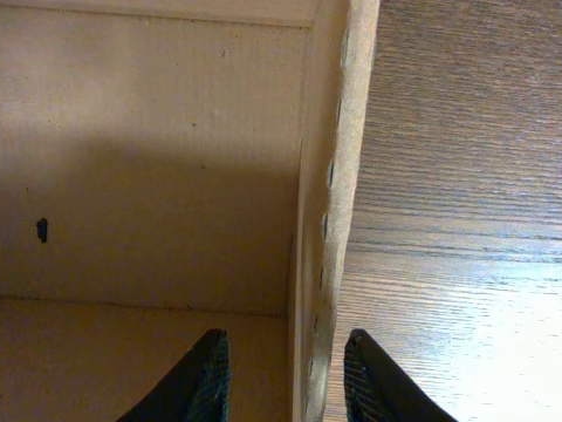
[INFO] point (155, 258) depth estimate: 7.2 inches.
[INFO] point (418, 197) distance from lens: 6.7 inches.
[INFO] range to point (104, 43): 6.1 inches.
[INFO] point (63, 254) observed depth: 7.2 inches.
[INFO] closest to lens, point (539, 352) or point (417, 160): Point (417, 160).
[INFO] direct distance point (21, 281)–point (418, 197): 7.6 inches.
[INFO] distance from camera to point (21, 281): 7.4 inches.
